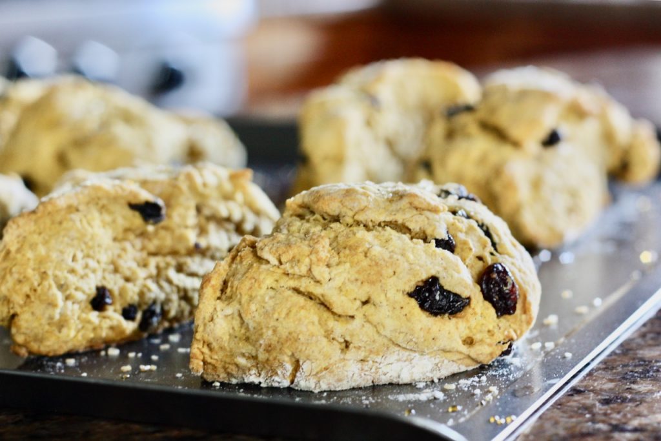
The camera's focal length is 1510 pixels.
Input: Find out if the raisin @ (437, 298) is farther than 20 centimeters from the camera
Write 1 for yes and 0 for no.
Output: 1
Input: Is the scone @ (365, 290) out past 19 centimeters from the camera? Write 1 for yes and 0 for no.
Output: 1
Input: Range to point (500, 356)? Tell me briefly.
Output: Estimated at 40.3 centimeters.
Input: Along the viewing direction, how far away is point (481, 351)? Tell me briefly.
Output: Somewhere near 39.7 centimeters.
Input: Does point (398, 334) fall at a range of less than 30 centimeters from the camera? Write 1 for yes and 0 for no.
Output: 0
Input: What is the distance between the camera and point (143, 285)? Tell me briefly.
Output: Looks like 43.6 centimeters.
